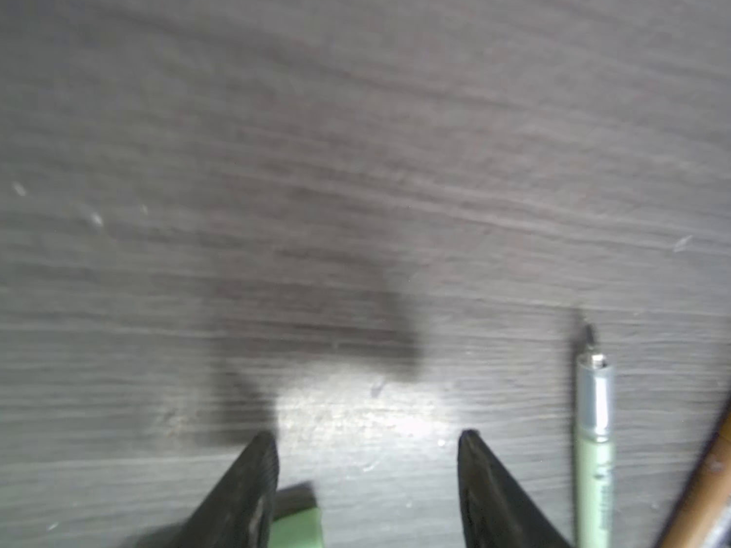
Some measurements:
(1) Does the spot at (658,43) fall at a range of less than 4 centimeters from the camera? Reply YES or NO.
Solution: NO
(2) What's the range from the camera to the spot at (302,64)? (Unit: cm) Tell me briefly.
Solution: Measured from the camera, the spot at (302,64) is 7.7 centimeters away.
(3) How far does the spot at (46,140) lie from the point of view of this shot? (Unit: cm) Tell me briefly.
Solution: The distance between the lens and the spot at (46,140) is 6.9 centimeters.
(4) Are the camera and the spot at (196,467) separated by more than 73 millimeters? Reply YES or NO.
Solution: YES
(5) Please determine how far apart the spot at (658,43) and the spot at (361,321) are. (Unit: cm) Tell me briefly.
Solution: Taking depth into account, the spot at (658,43) and the spot at (361,321) are 12.0 centimeters apart.
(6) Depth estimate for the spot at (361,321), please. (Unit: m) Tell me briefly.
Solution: The depth of the spot at (361,321) is 0.099 meters.
